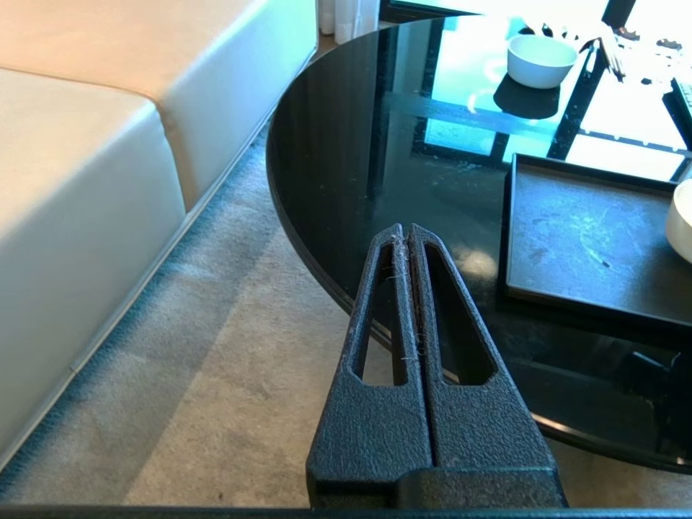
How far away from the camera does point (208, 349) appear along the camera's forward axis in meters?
0.937

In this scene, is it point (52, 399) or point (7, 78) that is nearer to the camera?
point (52, 399)

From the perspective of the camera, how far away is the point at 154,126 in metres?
0.803

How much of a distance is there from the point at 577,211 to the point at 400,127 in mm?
276

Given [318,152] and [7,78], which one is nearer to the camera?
[318,152]

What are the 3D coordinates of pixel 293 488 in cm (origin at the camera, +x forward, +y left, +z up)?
(75.5, 8.5, -37.1)

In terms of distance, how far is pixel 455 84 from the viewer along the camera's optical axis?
0.794 meters

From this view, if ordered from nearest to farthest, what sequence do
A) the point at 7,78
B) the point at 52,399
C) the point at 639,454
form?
the point at 639,454, the point at 52,399, the point at 7,78

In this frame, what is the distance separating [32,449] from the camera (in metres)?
0.788

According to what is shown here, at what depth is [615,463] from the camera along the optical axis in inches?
30.88

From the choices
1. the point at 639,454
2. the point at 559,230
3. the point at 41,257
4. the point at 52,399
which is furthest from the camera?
the point at 52,399

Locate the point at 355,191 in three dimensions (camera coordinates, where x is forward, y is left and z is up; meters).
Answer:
(0.588, -0.013, 0.084)

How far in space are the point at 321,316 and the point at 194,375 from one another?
0.273 m

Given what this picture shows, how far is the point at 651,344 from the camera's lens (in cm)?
43.8

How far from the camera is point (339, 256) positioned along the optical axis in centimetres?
50.8

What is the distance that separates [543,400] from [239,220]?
95.3 centimetres

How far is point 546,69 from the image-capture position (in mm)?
762

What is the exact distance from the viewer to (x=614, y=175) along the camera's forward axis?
605 millimetres

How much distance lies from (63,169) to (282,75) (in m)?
0.835

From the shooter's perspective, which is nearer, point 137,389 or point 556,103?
point 556,103

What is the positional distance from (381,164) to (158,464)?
23.75 inches

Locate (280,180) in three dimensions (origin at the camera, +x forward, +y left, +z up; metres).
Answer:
(0.594, 0.082, 0.098)

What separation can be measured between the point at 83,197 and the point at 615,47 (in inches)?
39.67
